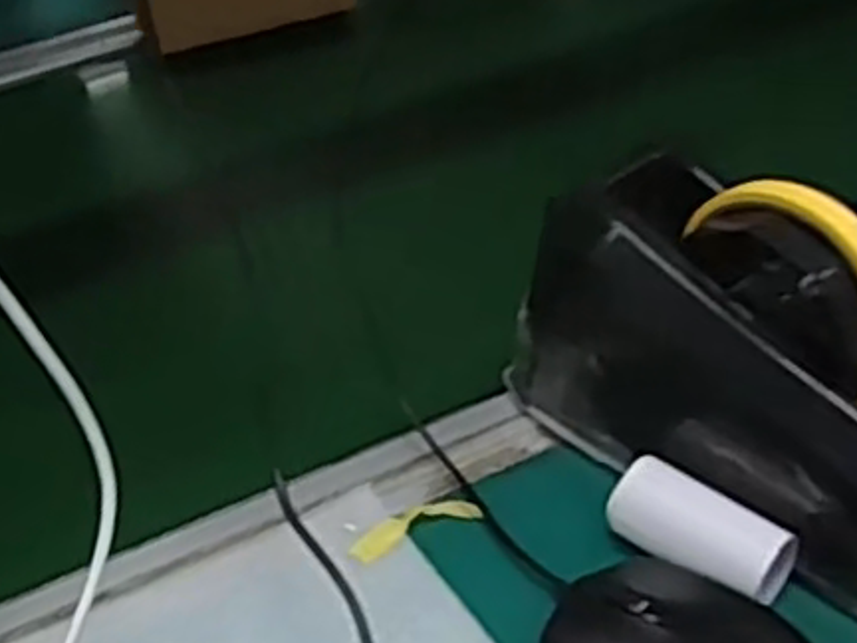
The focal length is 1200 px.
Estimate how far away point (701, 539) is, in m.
0.42
